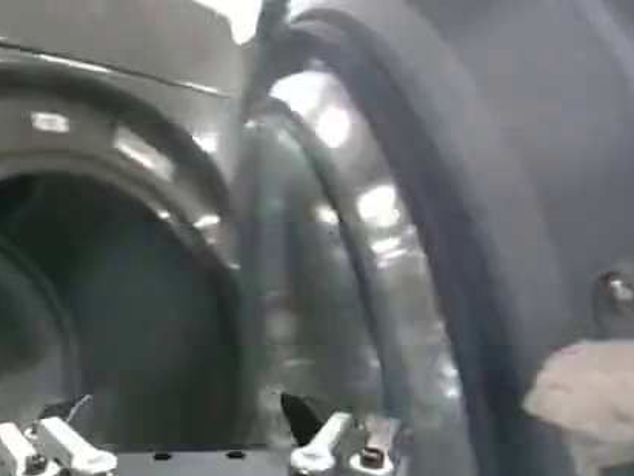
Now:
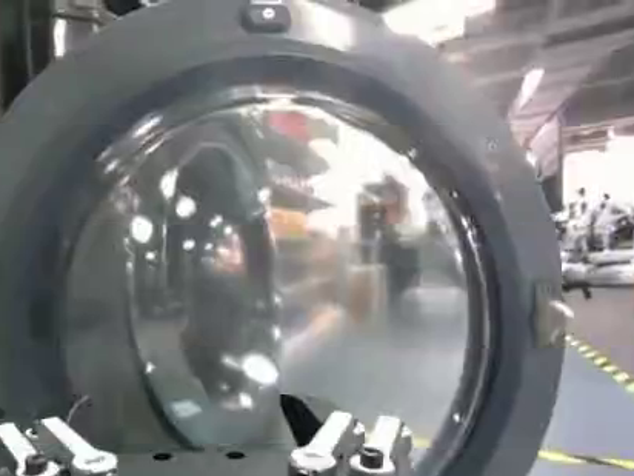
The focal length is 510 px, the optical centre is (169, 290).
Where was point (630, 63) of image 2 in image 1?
out of view
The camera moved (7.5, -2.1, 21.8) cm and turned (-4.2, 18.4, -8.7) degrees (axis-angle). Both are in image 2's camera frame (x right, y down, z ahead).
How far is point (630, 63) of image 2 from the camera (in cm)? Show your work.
Match in image 1: out of view, so can't triangulate
Estimated depth ~ 719.9 cm
